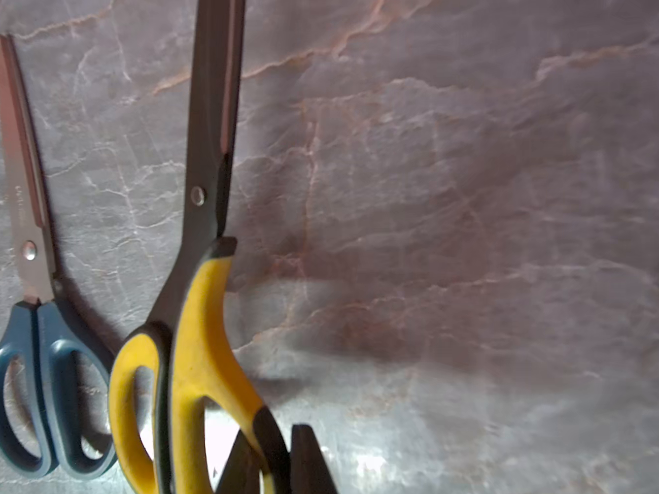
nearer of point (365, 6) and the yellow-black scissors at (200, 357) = The yellow-black scissors at (200, 357)
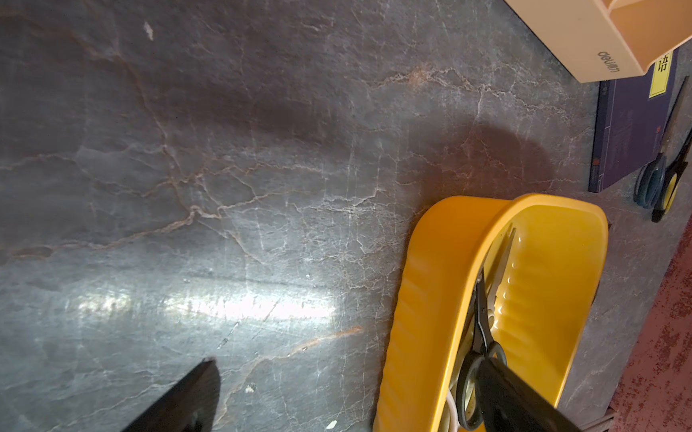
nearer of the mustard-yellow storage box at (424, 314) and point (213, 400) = Point (213, 400)
